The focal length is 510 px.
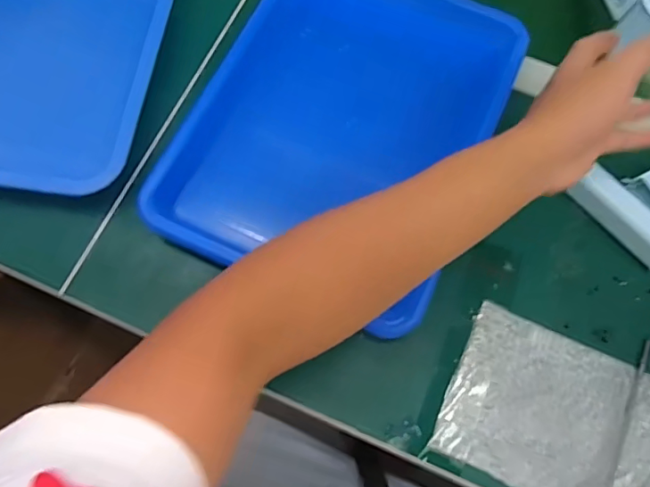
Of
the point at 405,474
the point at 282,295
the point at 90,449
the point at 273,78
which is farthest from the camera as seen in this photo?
the point at 405,474

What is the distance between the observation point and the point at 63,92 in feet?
1.971

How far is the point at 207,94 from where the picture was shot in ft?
1.485

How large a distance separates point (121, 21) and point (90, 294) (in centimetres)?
35.0

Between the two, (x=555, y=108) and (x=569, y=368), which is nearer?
(x=555, y=108)

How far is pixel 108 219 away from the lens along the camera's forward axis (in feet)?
1.482

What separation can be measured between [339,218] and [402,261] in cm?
5.1

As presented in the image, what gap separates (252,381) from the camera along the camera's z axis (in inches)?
11.90

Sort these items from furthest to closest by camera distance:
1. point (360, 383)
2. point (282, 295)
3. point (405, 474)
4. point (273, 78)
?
point (405, 474) > point (273, 78) > point (360, 383) > point (282, 295)

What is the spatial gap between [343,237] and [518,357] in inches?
7.96

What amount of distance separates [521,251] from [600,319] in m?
0.085

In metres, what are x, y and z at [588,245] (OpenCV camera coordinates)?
(0.232, 0.001, 0.447)

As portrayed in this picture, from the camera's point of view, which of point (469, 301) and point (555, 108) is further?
point (469, 301)

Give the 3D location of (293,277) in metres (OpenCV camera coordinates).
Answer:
(-0.018, 0.020, 0.312)

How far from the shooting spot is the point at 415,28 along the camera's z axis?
19.00 inches

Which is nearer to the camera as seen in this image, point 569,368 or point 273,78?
point 569,368

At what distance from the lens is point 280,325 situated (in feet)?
1.015

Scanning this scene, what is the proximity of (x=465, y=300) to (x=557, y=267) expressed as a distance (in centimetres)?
8.7

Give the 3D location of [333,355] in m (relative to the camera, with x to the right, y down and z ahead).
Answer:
(0.007, 0.088, 0.419)

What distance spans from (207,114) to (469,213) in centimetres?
25.2

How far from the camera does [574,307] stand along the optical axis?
17.16 inches

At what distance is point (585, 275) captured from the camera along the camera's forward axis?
44.2cm

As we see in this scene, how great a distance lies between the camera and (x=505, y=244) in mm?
453
